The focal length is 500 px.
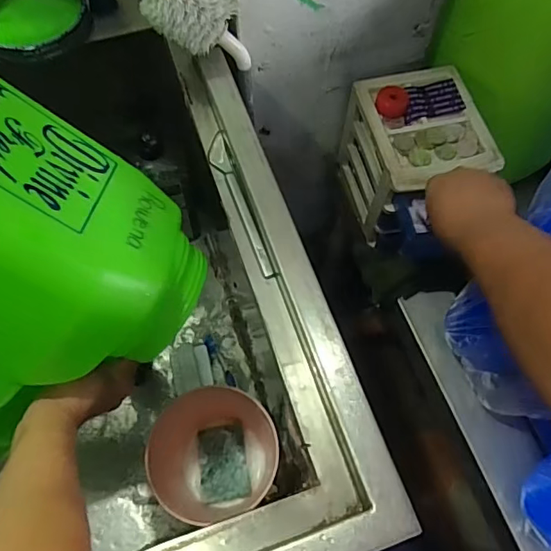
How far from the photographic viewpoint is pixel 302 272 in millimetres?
410

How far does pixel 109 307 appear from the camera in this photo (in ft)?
1.189

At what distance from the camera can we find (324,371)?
37.9 centimetres

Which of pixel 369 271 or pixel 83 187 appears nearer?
pixel 83 187

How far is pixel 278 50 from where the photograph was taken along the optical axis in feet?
1.799

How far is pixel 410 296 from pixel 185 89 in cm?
37.3

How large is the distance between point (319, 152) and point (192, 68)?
262mm

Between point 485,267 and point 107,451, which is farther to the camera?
point 107,451

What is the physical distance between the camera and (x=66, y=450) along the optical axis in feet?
1.286

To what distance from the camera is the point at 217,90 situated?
486 millimetres

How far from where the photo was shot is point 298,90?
2.008 ft

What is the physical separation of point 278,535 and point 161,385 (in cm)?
45.5

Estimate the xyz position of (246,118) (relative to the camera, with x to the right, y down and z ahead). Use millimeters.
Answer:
(-27, -147, 472)

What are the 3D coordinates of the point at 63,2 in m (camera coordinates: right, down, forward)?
(-0.243, -0.314, 0.575)

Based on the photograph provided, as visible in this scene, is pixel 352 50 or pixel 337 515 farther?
pixel 352 50

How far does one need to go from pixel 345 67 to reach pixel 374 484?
47.3cm

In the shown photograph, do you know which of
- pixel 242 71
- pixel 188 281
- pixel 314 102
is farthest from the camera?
pixel 314 102

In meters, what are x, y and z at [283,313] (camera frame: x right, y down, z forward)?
(0.006, 0.032, 0.423)

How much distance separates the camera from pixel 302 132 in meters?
0.693

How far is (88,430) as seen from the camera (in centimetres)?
72.6

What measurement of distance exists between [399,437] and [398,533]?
83.8 centimetres

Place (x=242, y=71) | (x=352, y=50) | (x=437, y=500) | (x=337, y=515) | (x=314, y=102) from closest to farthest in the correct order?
(x=337, y=515), (x=242, y=71), (x=352, y=50), (x=314, y=102), (x=437, y=500)

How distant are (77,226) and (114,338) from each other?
95mm
